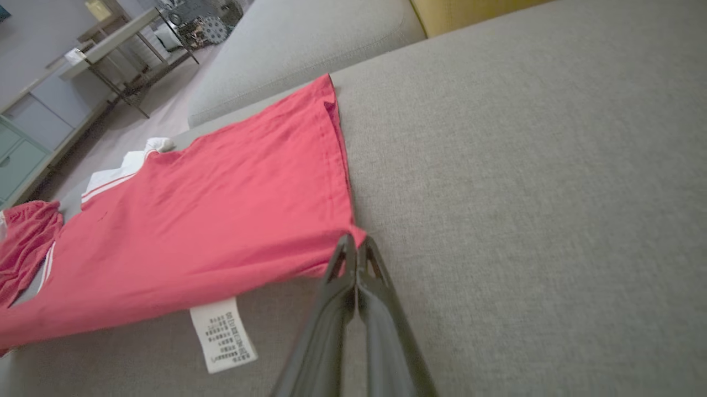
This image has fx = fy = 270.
Question: how far away is the garment located at [265, 209] from the surface at [472, 165]
[a] 16 centimetres
[b] 6 centimetres
[c] 28 centimetres
[d] 10 centimetres
Answer: a

Question: distance from camera to the surface at [97, 22]?
[a] 56 centimetres
[b] 110 centimetres
[c] 217 centimetres
Answer: c

Question: Depth of the surface at [415, 106] from the viewer?
[a] 25 centimetres
[b] 39 centimetres
Answer: a

Question: The garment located at [265, 209] is how far from the camera?
[a] 6 centimetres
[b] 12 centimetres
[c] 23 centimetres
Answer: c

Question: distance from camera to the surface at [328, 42]?
[a] 52 centimetres
[b] 12 centimetres
[c] 6 centimetres
[d] 25 centimetres
Answer: a

Question: Give me the range from the camera to the surface at [472, 165].
[a] 34 centimetres
[b] 19 centimetres
Answer: b

Question: For this image, determine the depth of the surface at [469, 141].
[a] 13 centimetres
[b] 21 centimetres
Answer: b

